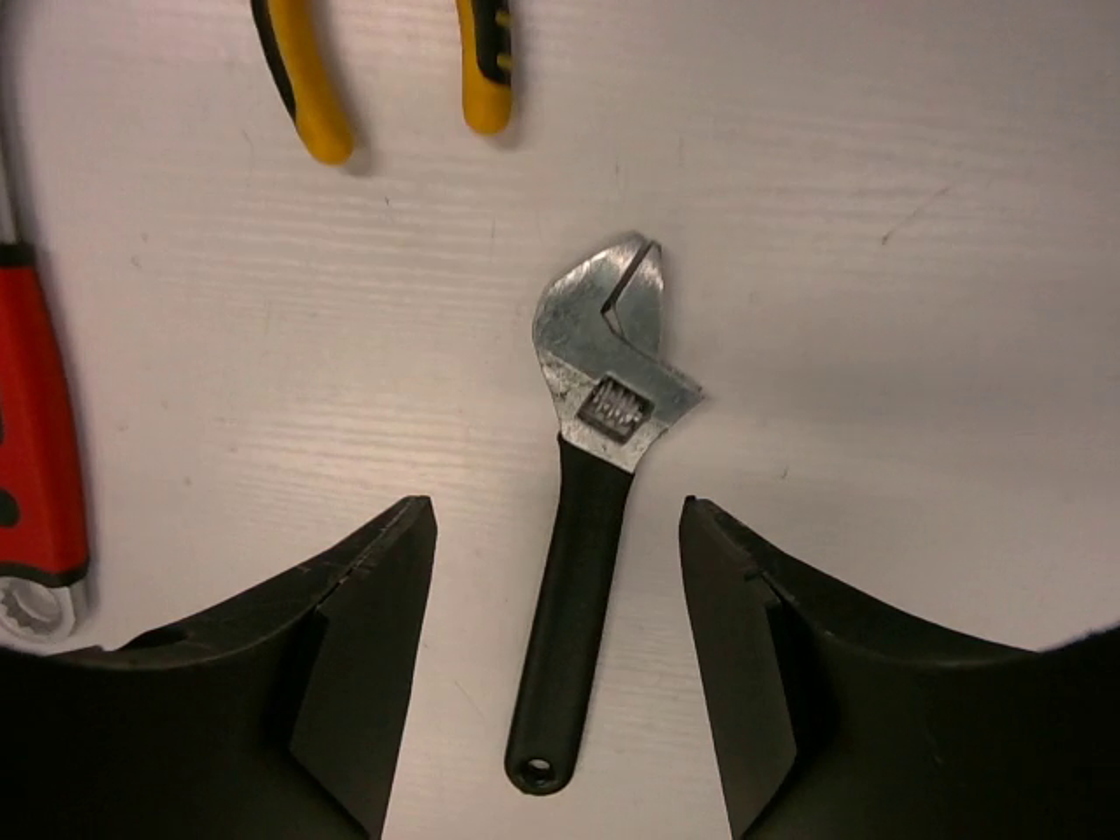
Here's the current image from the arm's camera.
Query: If the red-handled adjustable wrench seen at 44,546 and the black-handled wrench seen at 597,324 were accidentally swapped, on which side of the red-handled adjustable wrench seen at 44,546 would the black-handled wrench seen at 597,324 then be, right or left?
Result: Left
Query: If a loop walks image rows from top to bottom, which of the black-handled wrench seen at 597,324 or the red-handled adjustable wrench seen at 44,546 does it hit last?
Result: The red-handled adjustable wrench
Query: If the black handle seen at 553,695 is tapped gently on its right side as the camera sees it, so it shifts a bit, are the red-handled adjustable wrench seen at 44,546 and the black handle further apart or closer together afterwards?
Result: Closer together
